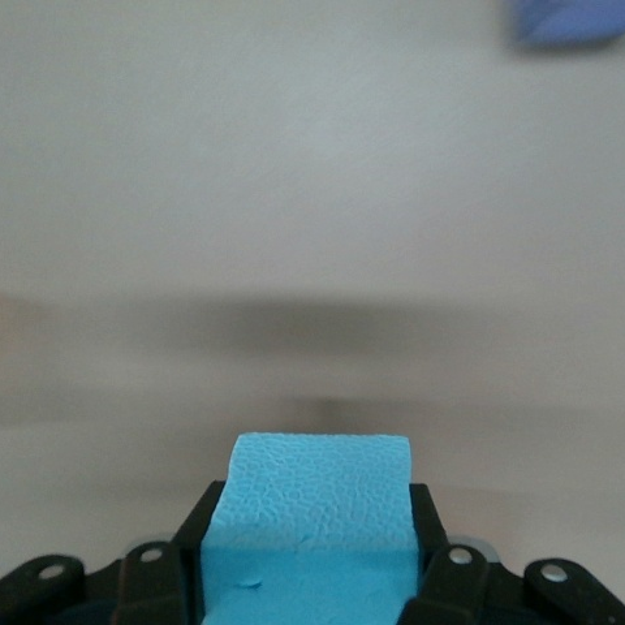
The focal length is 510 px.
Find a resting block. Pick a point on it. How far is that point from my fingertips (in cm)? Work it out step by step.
Where the fingertips would meet: at (318, 508), depth ~ 16.4 cm
Resting block: at (310, 543), depth ~ 12.4 cm
Ahead = object depth - fingertip depth = 12.4 - 16.4 = -4.0 cm
Right of the fingertips ~ 0.1 cm
Down from the fingertips ~ -0.7 cm
Straight-line distance = sqrt(ahead**2 + right**2 + down**2) = sqrt((-4.0)**2 + 0.1**2 + (-0.7)**2) = 4.1 cm
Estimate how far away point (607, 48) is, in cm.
24.9
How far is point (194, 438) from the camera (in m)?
0.279
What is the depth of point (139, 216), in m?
0.253
